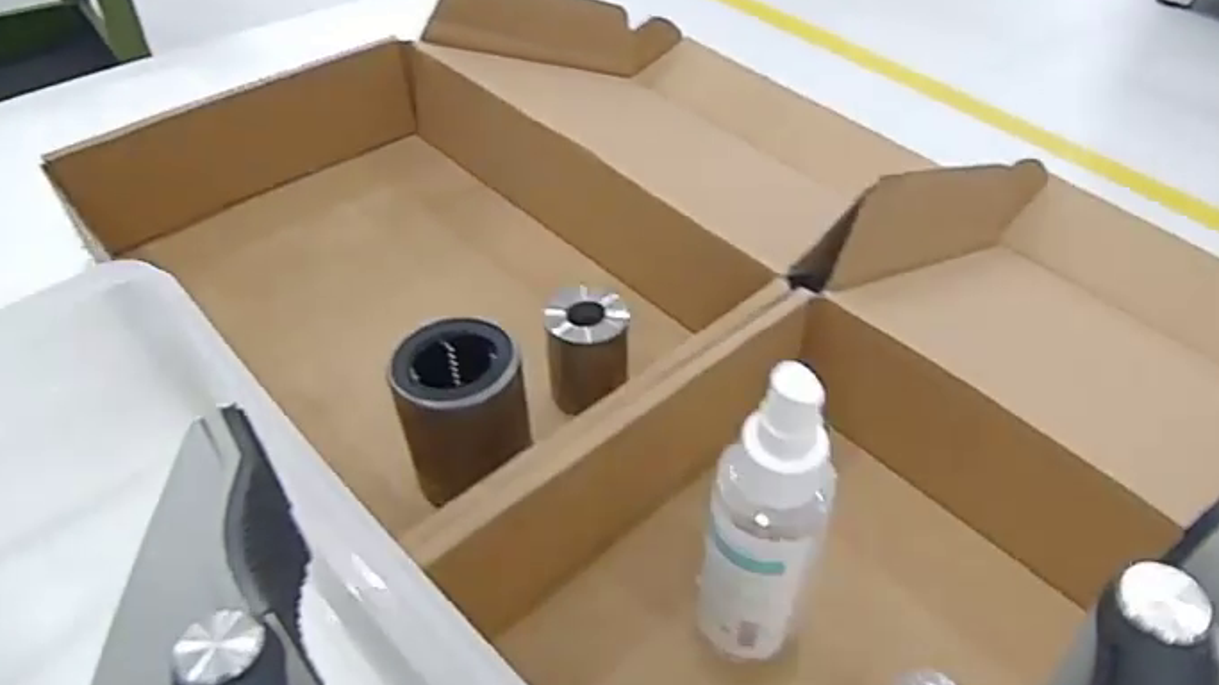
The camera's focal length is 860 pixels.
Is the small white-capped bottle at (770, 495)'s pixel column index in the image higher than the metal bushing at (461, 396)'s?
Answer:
Yes
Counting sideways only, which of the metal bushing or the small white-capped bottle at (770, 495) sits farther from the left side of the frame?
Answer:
The small white-capped bottle
